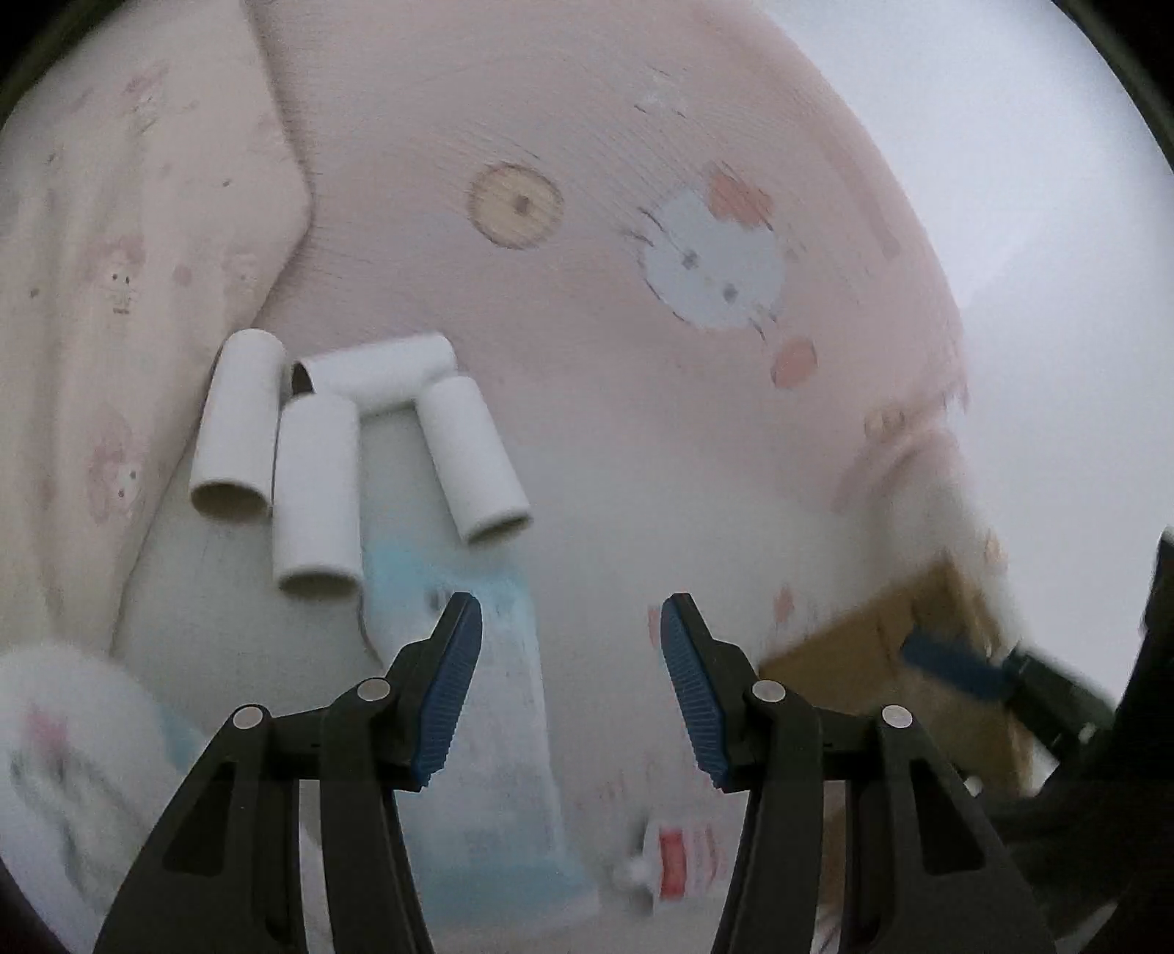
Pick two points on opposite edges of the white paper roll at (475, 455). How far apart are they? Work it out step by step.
Actual span ≈ 4.1 cm
Edge pixels: (436, 469), (502, 446)
Apparent span = sqrt((502 - 436)^2 + (469 - 446)^2) = 70 px
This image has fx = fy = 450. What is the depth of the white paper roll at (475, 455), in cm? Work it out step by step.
Distance = focal length * actual span / apparent span = 450 * 4.1 / 70 = 26.4 cm
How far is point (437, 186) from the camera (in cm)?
24.7
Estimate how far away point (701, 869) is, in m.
0.202
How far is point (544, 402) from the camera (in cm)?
35.1
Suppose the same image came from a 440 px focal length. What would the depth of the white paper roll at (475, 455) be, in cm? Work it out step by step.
Distance = focal length * actual span / apparent span = 440 * 4.1 / 70 = 25.8 cm
